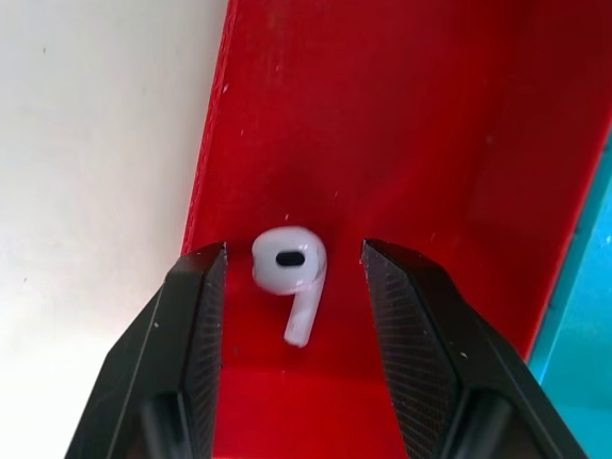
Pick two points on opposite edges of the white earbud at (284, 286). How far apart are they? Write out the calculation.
True size ~ 1.6 cm
Edges: (260, 286), (322, 286)
Size in pixels = 322 - 260 = 62 px
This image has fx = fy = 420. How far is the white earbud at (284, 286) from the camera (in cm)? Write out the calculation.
Depth = focal length * true size / size in pixels = 420 * 1.6 / 62 = 10.8 cm
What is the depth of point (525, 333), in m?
0.090
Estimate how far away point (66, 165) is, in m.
0.105
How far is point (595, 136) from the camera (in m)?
0.081
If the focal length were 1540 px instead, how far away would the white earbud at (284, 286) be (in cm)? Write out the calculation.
Depth = focal length * true size / size in pixels = 1540 * 1.6 / 62 = 39.7 cm
